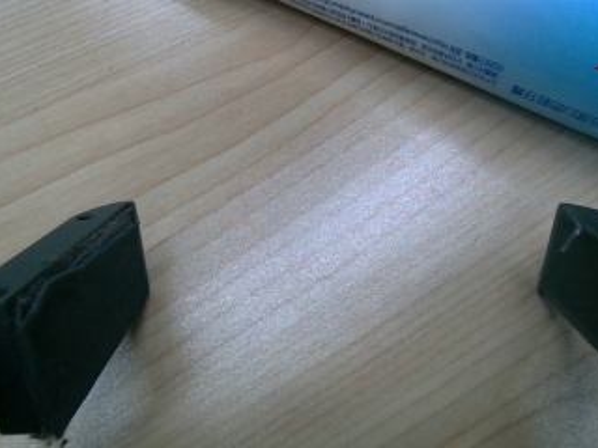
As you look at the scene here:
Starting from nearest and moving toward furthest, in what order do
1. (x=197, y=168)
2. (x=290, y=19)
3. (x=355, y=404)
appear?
(x=355, y=404), (x=197, y=168), (x=290, y=19)

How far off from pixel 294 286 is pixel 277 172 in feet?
0.105

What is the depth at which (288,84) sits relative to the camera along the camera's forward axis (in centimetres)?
12.2

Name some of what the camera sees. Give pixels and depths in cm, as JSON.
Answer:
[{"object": "tube", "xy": [576, 64], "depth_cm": 9.4}]

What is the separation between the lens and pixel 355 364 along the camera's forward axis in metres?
0.092

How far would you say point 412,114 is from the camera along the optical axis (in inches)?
4.65

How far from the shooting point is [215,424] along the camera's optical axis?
0.088 metres

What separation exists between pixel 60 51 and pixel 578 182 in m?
0.159

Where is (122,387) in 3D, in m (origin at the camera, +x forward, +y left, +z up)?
(0.091, 0.039, -0.036)

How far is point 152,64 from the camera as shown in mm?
126

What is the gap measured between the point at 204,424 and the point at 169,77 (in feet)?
0.316

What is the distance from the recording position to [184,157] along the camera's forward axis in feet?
0.372

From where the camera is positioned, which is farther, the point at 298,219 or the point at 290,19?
the point at 290,19

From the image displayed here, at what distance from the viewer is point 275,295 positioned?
0.323ft

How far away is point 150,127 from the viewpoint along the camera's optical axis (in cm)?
11.7

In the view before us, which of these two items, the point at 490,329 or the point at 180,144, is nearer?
the point at 490,329

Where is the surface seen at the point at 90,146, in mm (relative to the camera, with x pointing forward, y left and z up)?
(115, 58, 22)
